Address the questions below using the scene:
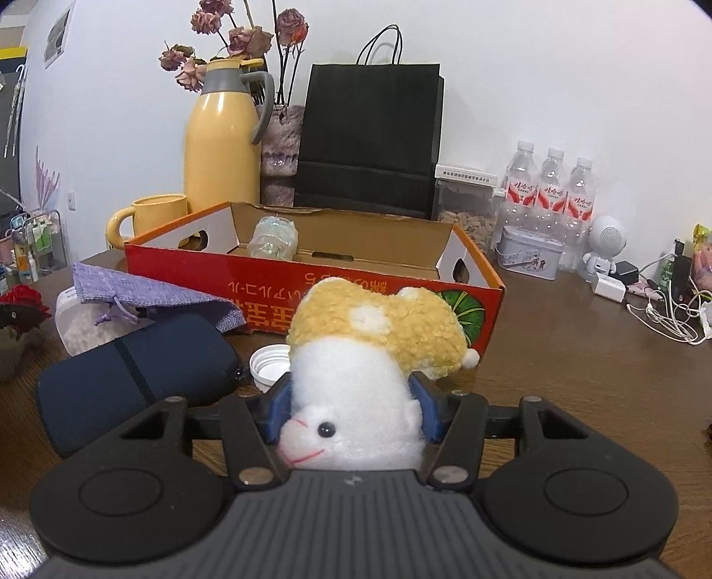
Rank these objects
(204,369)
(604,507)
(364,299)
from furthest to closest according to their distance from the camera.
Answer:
(204,369), (364,299), (604,507)

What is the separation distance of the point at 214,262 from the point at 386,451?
0.202 meters

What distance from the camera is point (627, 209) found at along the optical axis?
1.618ft

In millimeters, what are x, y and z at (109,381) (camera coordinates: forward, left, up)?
(148, 141, -48)

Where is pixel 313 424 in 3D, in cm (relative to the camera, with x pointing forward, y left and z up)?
(9.8, 1.3, -4.0)

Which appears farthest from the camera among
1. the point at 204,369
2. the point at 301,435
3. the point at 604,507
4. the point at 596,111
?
the point at 596,111

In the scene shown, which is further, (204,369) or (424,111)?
(424,111)

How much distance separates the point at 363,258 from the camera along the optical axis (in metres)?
0.463

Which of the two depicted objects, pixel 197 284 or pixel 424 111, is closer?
pixel 197 284

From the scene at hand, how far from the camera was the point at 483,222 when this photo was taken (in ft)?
1.685

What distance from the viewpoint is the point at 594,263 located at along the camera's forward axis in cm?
51.9

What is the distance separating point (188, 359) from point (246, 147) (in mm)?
419

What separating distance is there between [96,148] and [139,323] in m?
1.316

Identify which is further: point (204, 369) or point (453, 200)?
point (453, 200)

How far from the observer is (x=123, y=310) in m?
0.179

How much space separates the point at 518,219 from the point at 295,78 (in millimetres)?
567

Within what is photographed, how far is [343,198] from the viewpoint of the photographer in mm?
590

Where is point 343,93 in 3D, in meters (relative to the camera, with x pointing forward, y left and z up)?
(0.523, 0.021, 0.371)

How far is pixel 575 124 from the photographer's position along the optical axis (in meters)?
0.478

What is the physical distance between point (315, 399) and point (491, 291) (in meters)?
0.167

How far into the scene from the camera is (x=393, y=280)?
0.760ft

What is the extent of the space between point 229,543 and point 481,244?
0.559 m

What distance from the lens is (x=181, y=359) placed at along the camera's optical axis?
0.183 m
